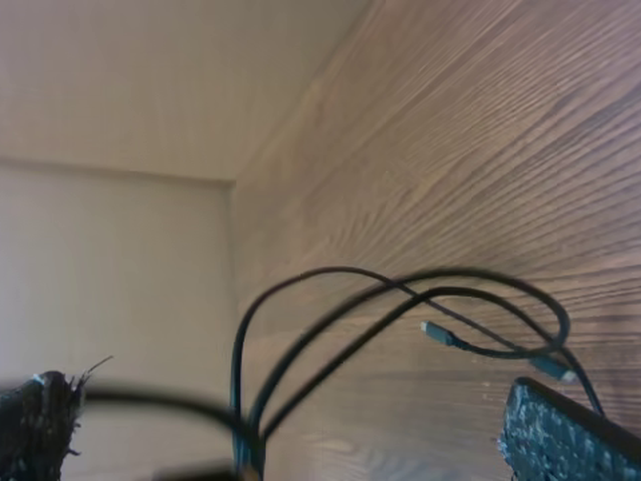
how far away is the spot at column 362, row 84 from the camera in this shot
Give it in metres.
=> 0.558 m.
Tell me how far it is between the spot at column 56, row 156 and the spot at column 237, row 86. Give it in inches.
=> 17.3 in.
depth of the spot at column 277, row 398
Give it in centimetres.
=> 80.2 cm.
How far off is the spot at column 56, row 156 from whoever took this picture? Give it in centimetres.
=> 84.1 cm.
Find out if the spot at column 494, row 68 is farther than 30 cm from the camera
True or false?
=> True.
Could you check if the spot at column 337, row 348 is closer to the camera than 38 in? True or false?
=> True.
